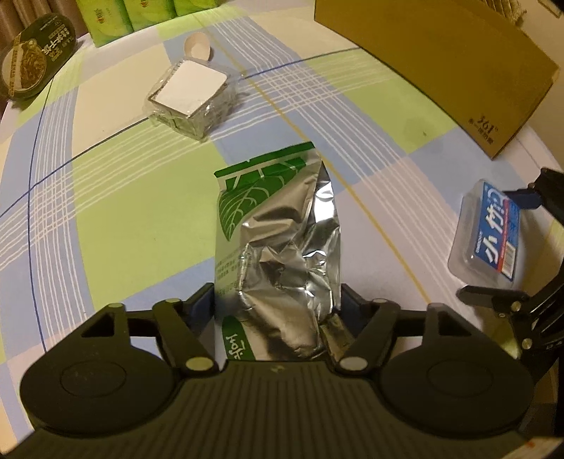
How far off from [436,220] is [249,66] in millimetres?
258

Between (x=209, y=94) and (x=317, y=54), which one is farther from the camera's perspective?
(x=317, y=54)

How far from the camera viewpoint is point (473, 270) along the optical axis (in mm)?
153

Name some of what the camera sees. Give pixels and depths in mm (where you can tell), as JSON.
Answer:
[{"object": "pale spoon", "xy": [197, 46], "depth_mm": 267}, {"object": "checked tablecloth", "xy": [105, 219], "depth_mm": 188}, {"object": "floss box", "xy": [494, 232], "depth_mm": 150}, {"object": "crumpled silver foil bag", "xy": [278, 240], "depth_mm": 127}, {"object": "clear plastic container", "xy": [190, 95]}]

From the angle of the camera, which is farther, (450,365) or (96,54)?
(96,54)

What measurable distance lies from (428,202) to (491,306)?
102mm

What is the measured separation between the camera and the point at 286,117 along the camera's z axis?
233 mm

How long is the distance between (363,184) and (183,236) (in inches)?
5.70

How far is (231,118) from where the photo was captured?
0.232 metres

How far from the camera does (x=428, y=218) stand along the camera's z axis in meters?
0.191

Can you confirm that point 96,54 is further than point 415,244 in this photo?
Yes

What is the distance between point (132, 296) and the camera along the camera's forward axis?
6.44 inches

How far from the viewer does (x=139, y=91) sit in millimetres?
253

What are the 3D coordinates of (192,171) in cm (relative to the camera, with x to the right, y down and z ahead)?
(-7.1, -4.5, 20.7)

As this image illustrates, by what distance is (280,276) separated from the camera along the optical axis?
0.121m

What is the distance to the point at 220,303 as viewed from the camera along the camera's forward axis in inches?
4.73

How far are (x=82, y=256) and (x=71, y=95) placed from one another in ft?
0.901

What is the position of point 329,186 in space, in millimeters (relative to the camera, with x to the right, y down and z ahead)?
(28, -22, 144)
